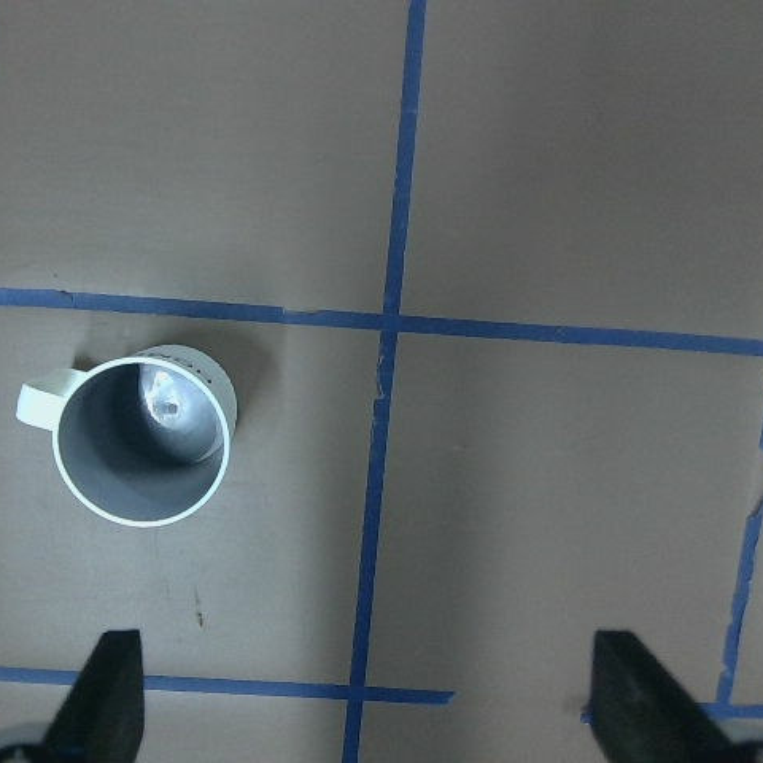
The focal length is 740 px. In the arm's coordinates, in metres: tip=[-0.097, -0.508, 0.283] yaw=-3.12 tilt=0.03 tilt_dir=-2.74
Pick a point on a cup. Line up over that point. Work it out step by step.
Cup: at (139, 425)
Spot straight below the gripper: (315, 431)
Gap right in the picture ≈ -0.105 m
Gap up in the picture ≈ 0.006 m
Picture right, in the arm's axes = (cos(yaw), sin(yaw)) = (cos(-3.12), sin(-3.12)) = (-1.000, -0.022)
Picture up, in the arm's axes = (-sin(yaw), cos(yaw)) = (0.022, -1.000)
Move = gap right · picture right + gap up · picture up = -0.105 · (-1.000, -0.022) + 0.006 · (0.022, -1.000) = (0.105, -0.004) m
Goal = tip + move = (-0.097, -0.508) + (0.105, -0.004) = (0.008, -0.512) m
Distance to move = √(0.105² + (-0.004)²) = 0.105 m
Lined up before moving (within 0.02 m)? 0.105 ≥ 0.02, so no
